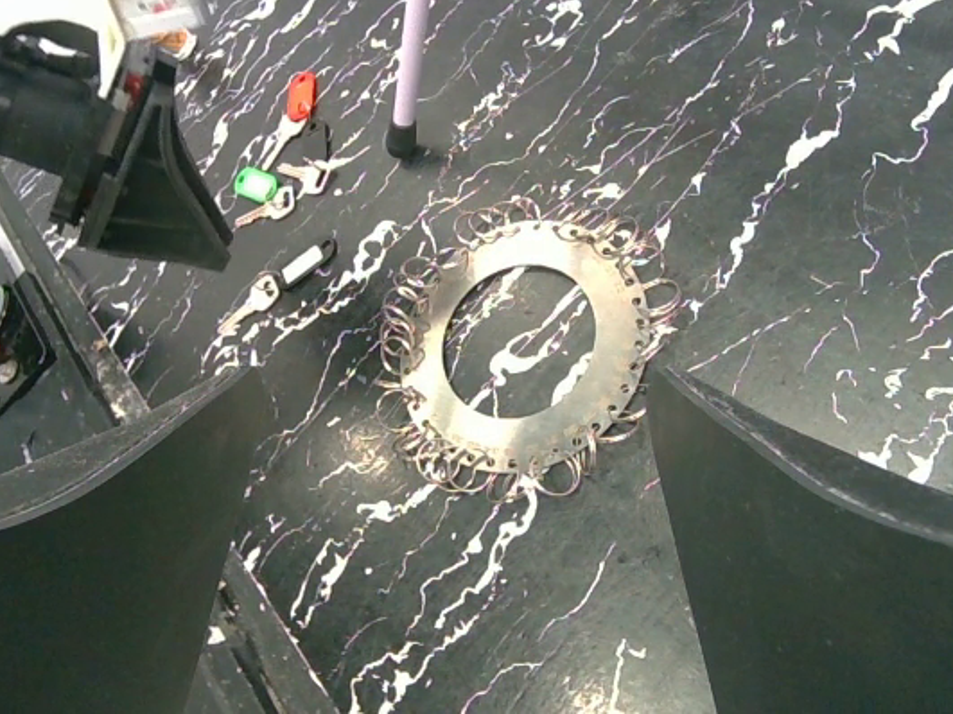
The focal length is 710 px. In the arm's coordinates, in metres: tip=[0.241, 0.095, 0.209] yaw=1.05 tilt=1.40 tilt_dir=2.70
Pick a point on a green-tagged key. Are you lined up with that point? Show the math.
Green-tagged key: at (257, 185)
Where the gripper would land if lowered vertically: (647, 538)
Gap right in the image ≈ -0.249 m
Gap up in the image ≈ 0.267 m
Image right, in the arm's axes = (cos(yaw), sin(yaw)) = (cos(1.05), sin(1.05)) = (0.498, 0.867)
Image up, in the arm's axes = (-sin(yaw), cos(yaw)) = (-0.867, 0.498)
Move = gap right × image right + gap up × image up = -0.249 × (0.498, 0.867) + 0.267 × (-0.867, 0.498) = (-0.355, -0.083) m
Target = tip + move = (0.241, 0.095) + (-0.355, -0.083) = (-0.114, 0.012) m
Length of the move = √((-0.355)² + (-0.083)²) = 0.365 m
Lined up (within 0.02 m)? 0.365 ≥ 0.02, so no
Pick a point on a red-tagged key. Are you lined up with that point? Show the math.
Red-tagged key: at (302, 90)
Where the gripper would land if lowered vertically: (647, 538)
Gap right in the image ≈ -0.217 m
Gap up in the image ≈ 0.347 m
Image right, in the arm's axes = (cos(yaw), sin(yaw)) = (cos(1.05), sin(1.05)) = (0.498, 0.867)
Image up, in the arm's axes = (-sin(yaw), cos(yaw)) = (-0.867, 0.498)
Move = gap right × image right + gap up × image up = -0.217 × (0.498, 0.867) + 0.347 × (-0.867, 0.498) = (-0.409, -0.015) m
Target = tip + move = (0.241, 0.095) + (-0.409, -0.015) = (-0.168, 0.080) m
Length of the move = √((-0.409)² + (-0.015)²) = 0.409 m
Lined up (within 0.02 m)? 0.409 ≥ 0.02, so no
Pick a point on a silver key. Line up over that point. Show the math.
Silver key: at (266, 291)
Where the gripper would land if lowered vertically: (647, 538)
Gap right in the image ≈ -0.230 m
Gap up in the image ≈ 0.175 m
Image right, in the arm's axes = (cos(yaw), sin(yaw)) = (cos(1.05), sin(1.05)) = (0.498, 0.867)
Image up, in the arm's axes = (-sin(yaw), cos(yaw)) = (-0.867, 0.498)
Move = gap right × image right + gap up × image up = -0.230 × (0.498, 0.867) + 0.175 × (-0.867, 0.498) = (-0.266, -0.112) m
Target = tip + move = (0.241, 0.095) + (-0.266, -0.112) = (-0.025, -0.017) m
Length of the move = √((-0.266)² + (-0.112)²) = 0.289 m
Lined up to begin with (within 0.02 m)? 0.289 ≥ 0.02, so no
